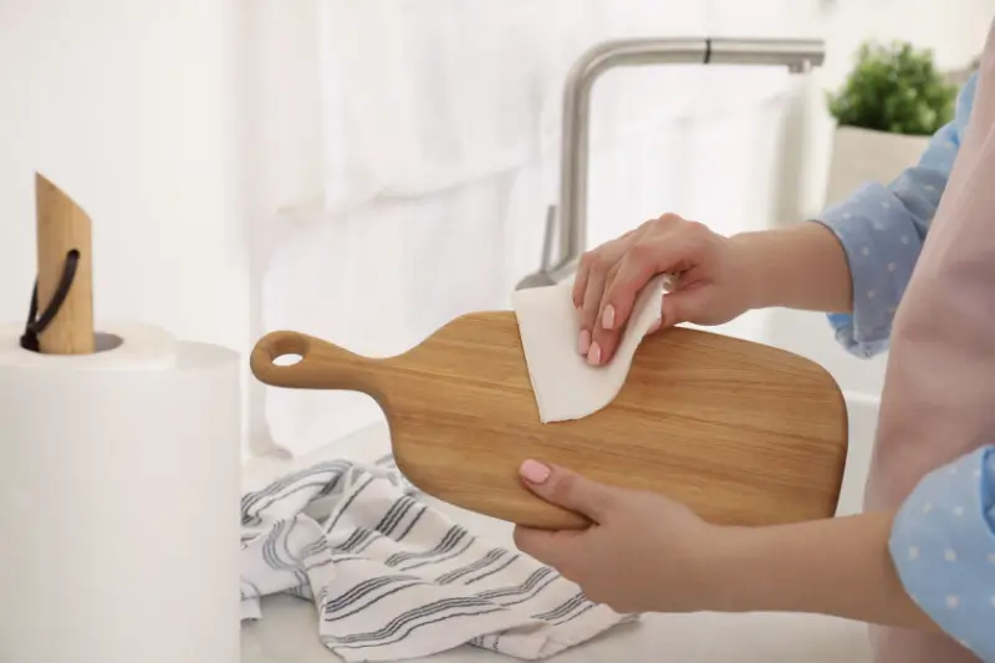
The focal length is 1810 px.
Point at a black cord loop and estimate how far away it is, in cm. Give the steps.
Pixel: (52, 305)
Edge pixels: (24, 347), (78, 251)
Size in the image = sqrt((78 - 24)^2 + (347 - 251)^2) = 110 px
Actual size: about 5.5 cm
Distance = focal length * actual size / size in the image = 1810 * 5.5 / 110 = 90.5 cm
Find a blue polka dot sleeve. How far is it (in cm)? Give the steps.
Pixel: (891, 234)
Edge pixels: (843, 346), (975, 75)
Size in the image = sqrt((975 - 843)^2 + (346 - 75)^2) = 301 px
Actual size: about 20.3 cm
Distance = focal length * actual size / size in the image = 1810 * 20.3 / 301 = 122.1 cm
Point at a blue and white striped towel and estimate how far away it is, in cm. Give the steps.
Pixel: (402, 570)
Edge pixels: (241, 518), (629, 618)
Size in the image = sqrt((629 - 241)^2 + (618 - 518)^2) = 401 px
Actual size: about 25.5 cm
Distance = focal length * actual size / size in the image = 1810 * 25.5 / 401 = 115.1 cm
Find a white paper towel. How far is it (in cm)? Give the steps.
Pixel: (562, 356)
Edge pixels: (532, 384), (668, 276)
Size in the image = sqrt((668 - 532)^2 + (384 - 276)^2) = 174 px
Actual size: about 10.5 cm
Distance = focal length * actual size / size in the image = 1810 * 10.5 / 174 = 109.2 cm
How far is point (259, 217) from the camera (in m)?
1.315
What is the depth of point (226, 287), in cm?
130.9
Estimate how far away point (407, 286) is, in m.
1.484
